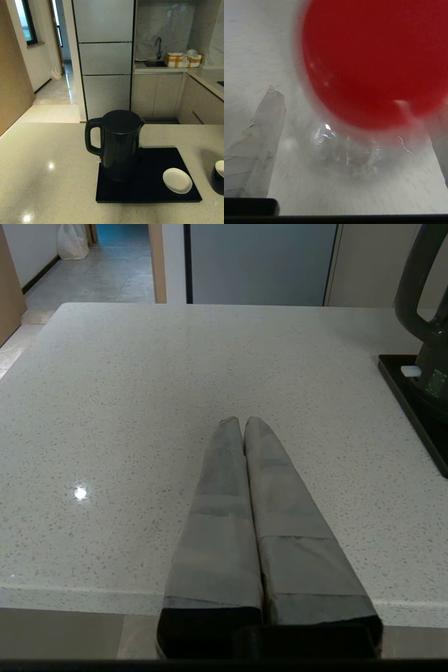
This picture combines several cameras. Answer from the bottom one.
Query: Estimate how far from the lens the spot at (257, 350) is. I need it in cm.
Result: It's 64.2 centimetres away.
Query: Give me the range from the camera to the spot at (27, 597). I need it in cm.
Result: Looks like 33.1 centimetres.
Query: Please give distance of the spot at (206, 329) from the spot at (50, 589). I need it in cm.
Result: Looks like 50.7 centimetres.
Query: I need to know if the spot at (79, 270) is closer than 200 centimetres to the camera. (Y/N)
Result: N
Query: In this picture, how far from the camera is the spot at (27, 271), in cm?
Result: 336.8 centimetres from the camera.
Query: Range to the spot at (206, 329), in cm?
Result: Roughly 70.1 centimetres from the viewpoint.
